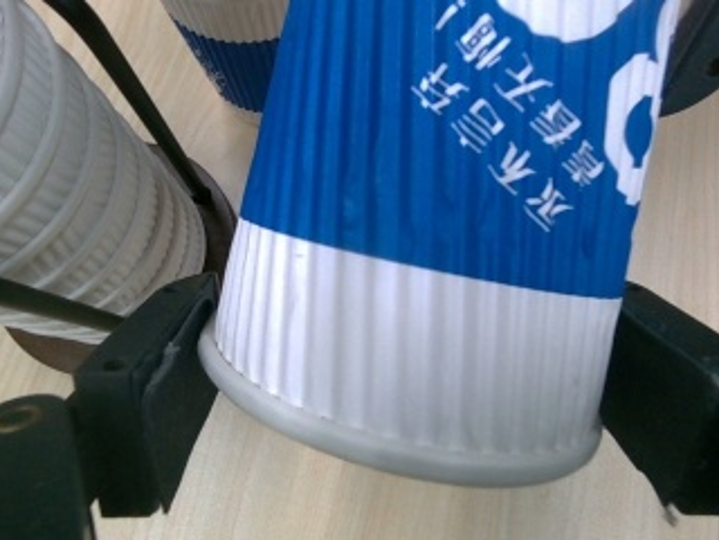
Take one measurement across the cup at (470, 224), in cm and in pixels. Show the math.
True span ≈ 5.5 cm
Edges: (248, 184), (629, 254)
Span in the image = √((629 - 248)² + (254 - 184)²) = 387 px
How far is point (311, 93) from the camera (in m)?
0.06
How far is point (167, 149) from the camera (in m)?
0.17
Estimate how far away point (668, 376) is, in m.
0.07
